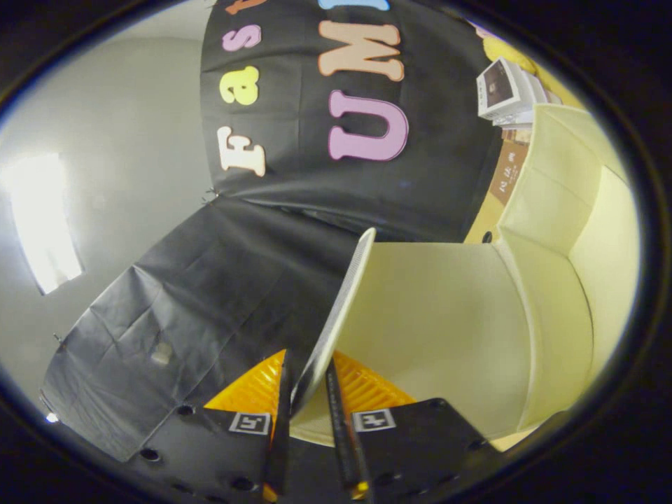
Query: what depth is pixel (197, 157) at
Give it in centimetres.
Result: 102.2
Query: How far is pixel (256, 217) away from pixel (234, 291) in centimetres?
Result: 44.4
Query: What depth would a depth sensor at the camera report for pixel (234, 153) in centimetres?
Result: 92.0
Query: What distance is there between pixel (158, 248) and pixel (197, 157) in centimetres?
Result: 62.9
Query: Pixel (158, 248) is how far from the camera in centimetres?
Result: 91.7
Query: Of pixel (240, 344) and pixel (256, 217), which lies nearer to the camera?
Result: pixel (240, 344)
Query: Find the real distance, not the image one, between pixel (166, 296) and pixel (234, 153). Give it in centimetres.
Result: 80.0
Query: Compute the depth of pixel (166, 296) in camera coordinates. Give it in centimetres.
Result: 71.7
